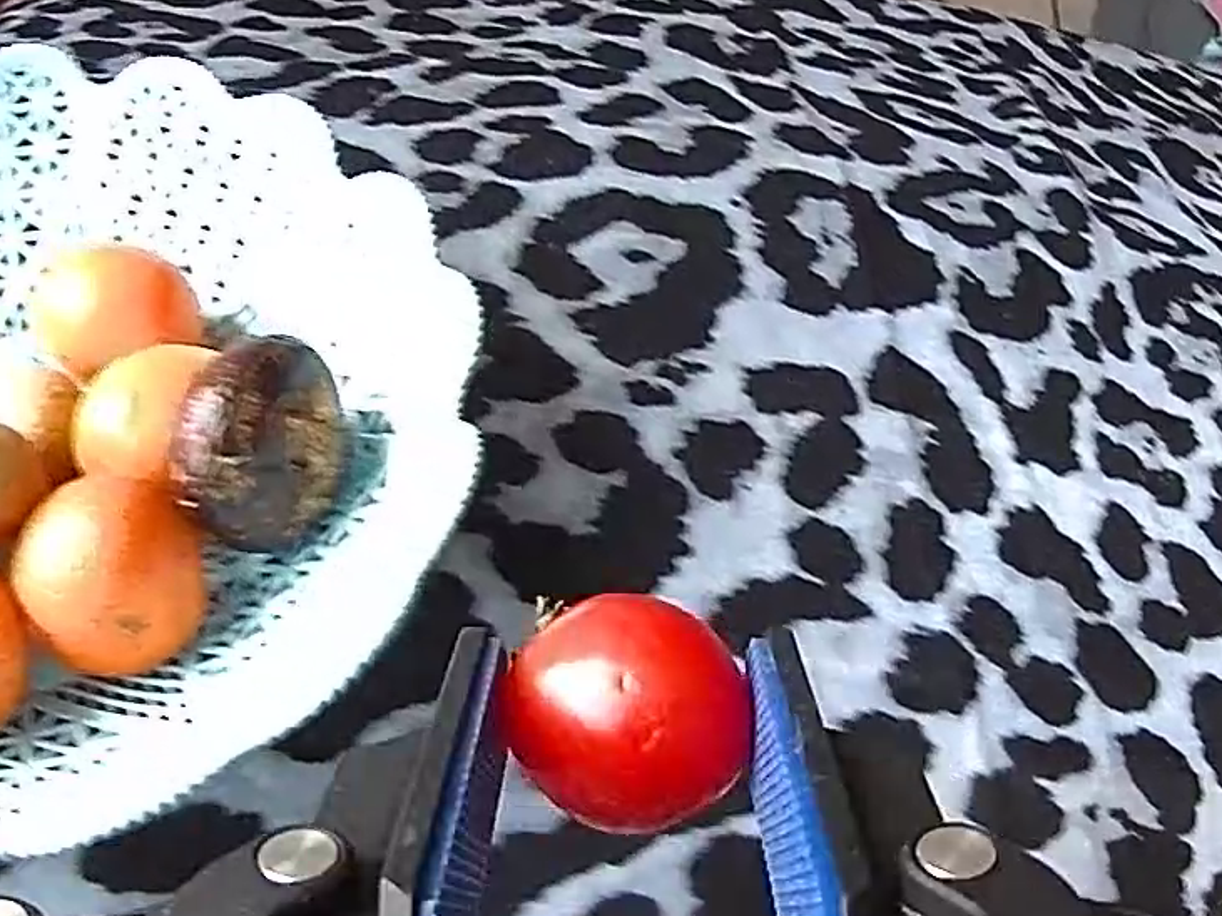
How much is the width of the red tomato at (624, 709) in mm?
About 26mm across.
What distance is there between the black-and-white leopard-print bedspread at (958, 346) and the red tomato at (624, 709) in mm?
Just about 231mm.
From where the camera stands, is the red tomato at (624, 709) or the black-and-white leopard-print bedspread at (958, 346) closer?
Pretty sure it's the red tomato.
